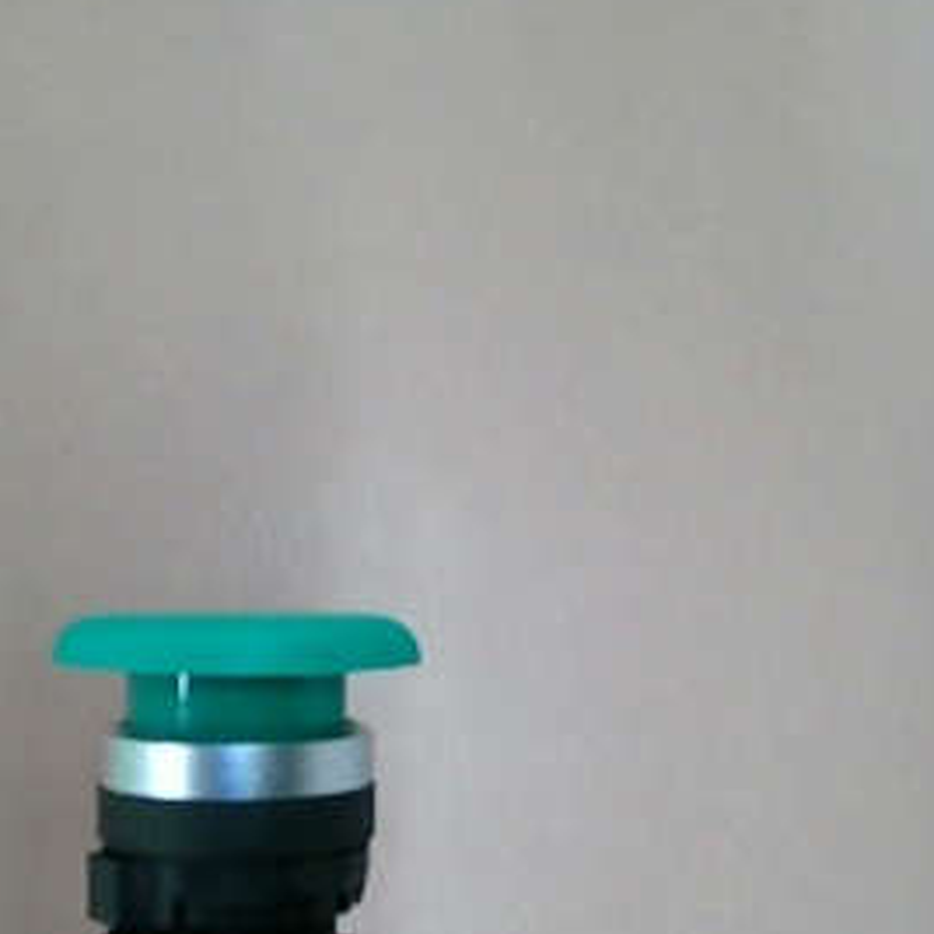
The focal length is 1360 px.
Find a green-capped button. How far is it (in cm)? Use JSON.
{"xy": [211, 676], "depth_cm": 13.2}
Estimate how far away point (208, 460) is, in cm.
35.9
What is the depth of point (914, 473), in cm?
37.0
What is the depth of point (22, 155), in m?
0.36
